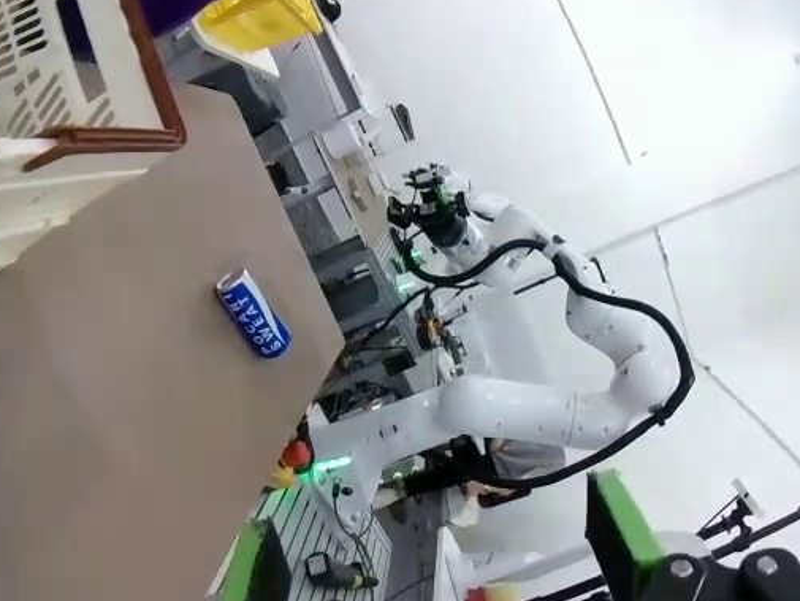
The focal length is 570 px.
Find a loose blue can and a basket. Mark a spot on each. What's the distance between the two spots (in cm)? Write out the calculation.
Loose blue can: at (251, 316), depth ~ 78.0 cm
Basket: at (27, 183), depth ~ 24.8 cm
Difference across the image ~ 5.8 cm
Depth difference = 78.0 - 24.8 = 53.2 cm
Straight-line distance = sqrt(difference across the image**2 + depth difference**2) = sqrt(5.8**2 + 53.2**2) = 53.5 cm
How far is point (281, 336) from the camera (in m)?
0.819
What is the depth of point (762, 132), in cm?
378.3
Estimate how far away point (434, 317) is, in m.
3.187
